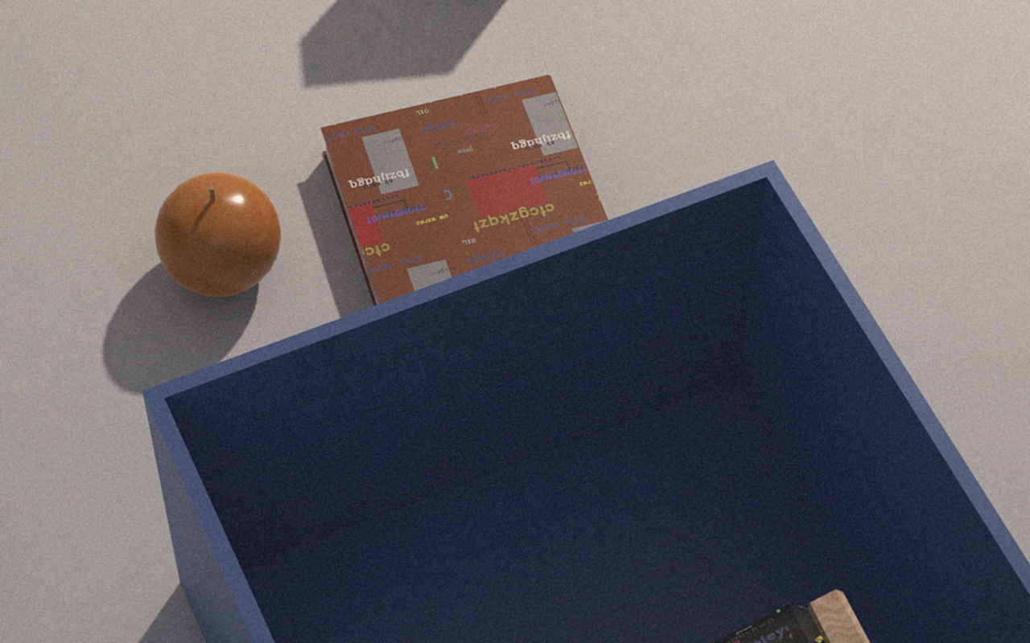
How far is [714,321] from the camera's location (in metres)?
1.298

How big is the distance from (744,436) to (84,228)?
0.357 m

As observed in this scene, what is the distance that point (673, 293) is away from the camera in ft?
4.134

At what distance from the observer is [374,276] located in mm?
1363

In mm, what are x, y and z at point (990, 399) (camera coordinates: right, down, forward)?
(236, 39, 1350)

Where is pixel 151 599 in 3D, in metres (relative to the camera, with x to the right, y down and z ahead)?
(-0.171, 0.131, 1.284)

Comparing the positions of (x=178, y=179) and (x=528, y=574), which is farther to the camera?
(x=178, y=179)

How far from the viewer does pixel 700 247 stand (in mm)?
1238

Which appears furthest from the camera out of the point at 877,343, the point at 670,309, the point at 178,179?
the point at 178,179

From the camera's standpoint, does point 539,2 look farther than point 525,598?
Yes

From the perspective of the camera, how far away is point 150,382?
1.352 metres

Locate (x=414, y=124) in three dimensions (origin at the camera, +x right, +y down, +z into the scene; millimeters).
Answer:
(-52, -103, 1417)

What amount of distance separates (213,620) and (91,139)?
33.8 centimetres

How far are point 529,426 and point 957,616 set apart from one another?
233 millimetres

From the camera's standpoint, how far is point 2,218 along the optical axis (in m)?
1.407

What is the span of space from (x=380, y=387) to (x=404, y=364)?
0.017 metres

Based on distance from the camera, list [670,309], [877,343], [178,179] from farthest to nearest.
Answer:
1. [178,179]
2. [670,309]
3. [877,343]

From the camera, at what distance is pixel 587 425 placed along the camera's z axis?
52.13 inches

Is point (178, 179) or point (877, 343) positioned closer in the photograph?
point (877, 343)

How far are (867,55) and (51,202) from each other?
443 millimetres

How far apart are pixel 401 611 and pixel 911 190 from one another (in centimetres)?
36.1

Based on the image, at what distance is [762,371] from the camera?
51.72 inches

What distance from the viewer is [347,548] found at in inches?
51.07
